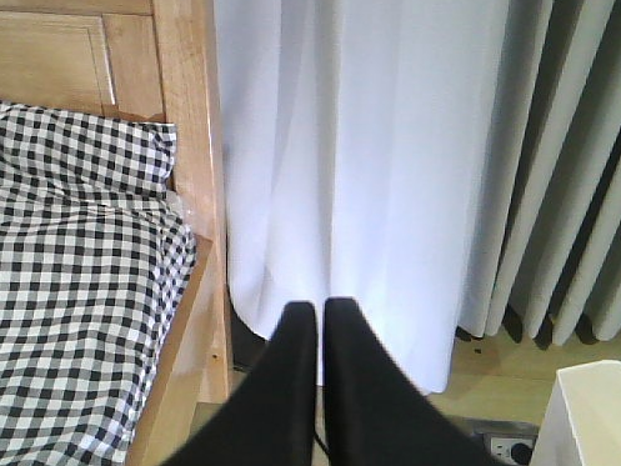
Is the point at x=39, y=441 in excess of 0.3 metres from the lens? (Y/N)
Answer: Y
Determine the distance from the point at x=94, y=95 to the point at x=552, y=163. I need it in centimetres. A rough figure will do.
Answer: About 76 centimetres, straight-line.
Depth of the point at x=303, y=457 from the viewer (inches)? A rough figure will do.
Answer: Its depth is about 3 inches.
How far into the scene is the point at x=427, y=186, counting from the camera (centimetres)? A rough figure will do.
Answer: Close to 97 centimetres.
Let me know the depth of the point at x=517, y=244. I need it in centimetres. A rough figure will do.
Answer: Roughly 118 centimetres from the viewpoint.
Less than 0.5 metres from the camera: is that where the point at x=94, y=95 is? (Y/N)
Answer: N
